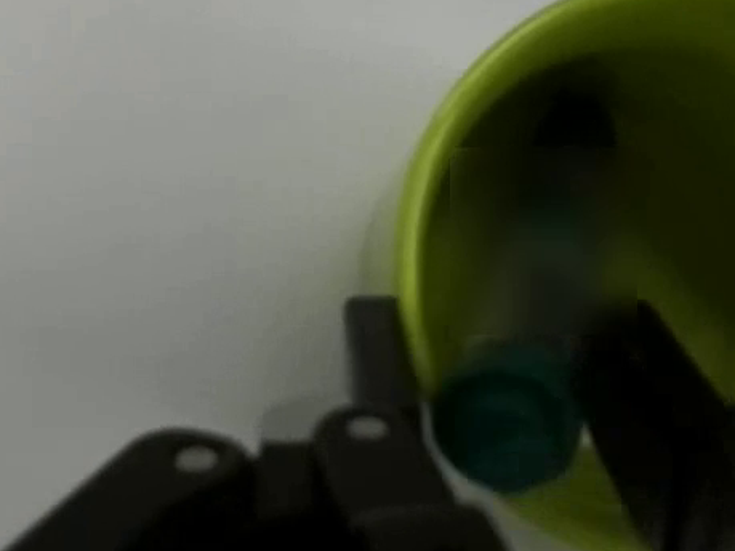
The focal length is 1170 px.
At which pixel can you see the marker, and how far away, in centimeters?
[505,418], 15.2 centimeters

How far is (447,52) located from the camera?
0.260 metres

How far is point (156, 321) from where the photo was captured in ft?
0.839

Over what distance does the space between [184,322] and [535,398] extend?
0.401 feet

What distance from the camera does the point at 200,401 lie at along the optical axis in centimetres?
25.6

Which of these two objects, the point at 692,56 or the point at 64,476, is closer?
the point at 692,56

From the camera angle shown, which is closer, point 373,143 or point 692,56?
point 692,56

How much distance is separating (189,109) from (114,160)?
0.020 m

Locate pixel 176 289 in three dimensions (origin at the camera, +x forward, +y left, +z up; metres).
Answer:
(0.256, 0.042, -0.003)

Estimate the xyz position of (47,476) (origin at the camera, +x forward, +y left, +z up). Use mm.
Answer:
(254, 70, -44)

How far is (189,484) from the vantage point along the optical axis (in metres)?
0.115

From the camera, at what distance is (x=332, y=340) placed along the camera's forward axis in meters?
0.258

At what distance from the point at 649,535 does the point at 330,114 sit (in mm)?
136

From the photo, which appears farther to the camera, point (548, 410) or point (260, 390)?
point (260, 390)

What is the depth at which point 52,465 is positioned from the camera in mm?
254

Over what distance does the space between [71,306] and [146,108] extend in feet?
0.154

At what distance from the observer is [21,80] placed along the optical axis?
0.836 ft

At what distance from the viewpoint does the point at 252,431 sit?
10.11 inches
